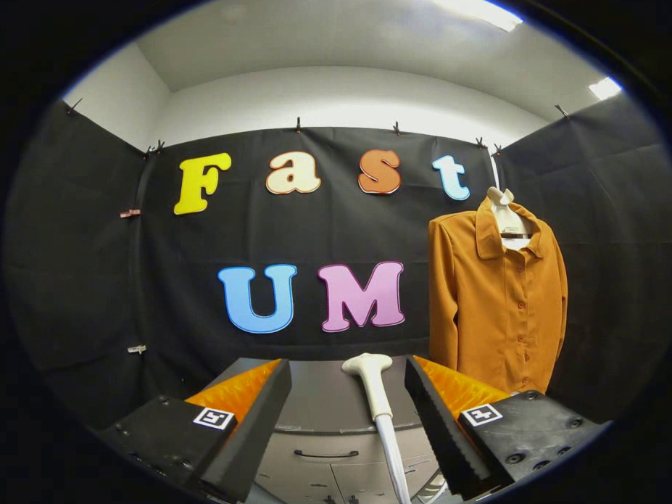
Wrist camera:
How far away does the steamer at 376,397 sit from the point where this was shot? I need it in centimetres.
34.5 cm
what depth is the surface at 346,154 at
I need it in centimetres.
105.2 cm
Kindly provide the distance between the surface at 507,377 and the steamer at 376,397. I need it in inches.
14.1 in
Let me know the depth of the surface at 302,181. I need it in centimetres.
100.4 cm
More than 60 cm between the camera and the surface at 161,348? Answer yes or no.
yes
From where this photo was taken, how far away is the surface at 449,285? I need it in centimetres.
47.0 cm
